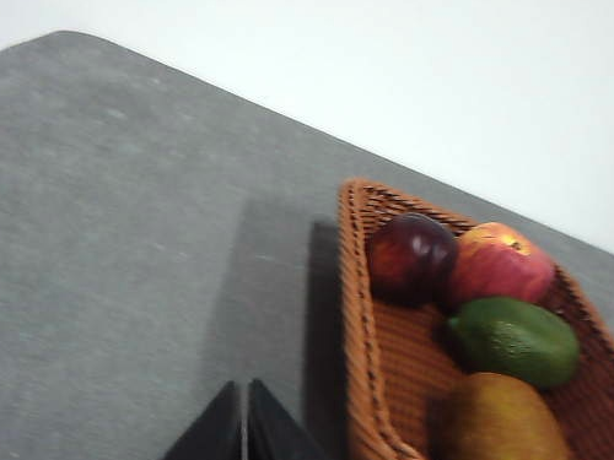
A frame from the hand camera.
- Listing them right to left as the camera sees them, which should I name first, the dark purple fruit located at <410, 259> or the green fruit located at <517, 340>?
- The green fruit.
- To get the golden fruit centred in the shot as soon as possible, should the camera turn right or left?
- Right.
- In standard image pixel coordinates, would the check x(the green fruit located at <517, 340>) < x(the dark purple fruit located at <410, 259>) pass?
- No.
- With col = 1 - int(2 * x / width), which index would the golden fruit get, column 0 or column 1?
- Column 0.
